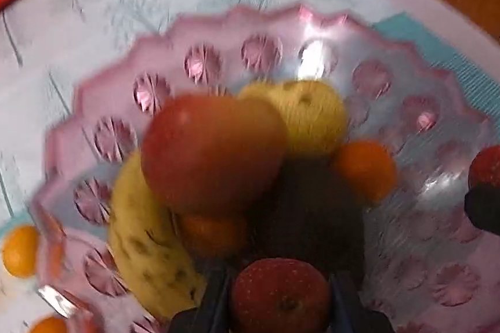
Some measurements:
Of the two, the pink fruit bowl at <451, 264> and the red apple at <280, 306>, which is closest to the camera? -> The red apple.
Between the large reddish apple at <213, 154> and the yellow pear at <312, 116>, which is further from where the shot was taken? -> The yellow pear.
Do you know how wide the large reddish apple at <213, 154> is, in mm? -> 65 millimetres.
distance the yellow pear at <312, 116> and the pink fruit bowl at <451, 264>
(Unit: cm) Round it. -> 11 centimetres.
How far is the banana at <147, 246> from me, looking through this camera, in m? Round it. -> 0.15 metres.
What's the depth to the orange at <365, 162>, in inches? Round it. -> 8 inches.
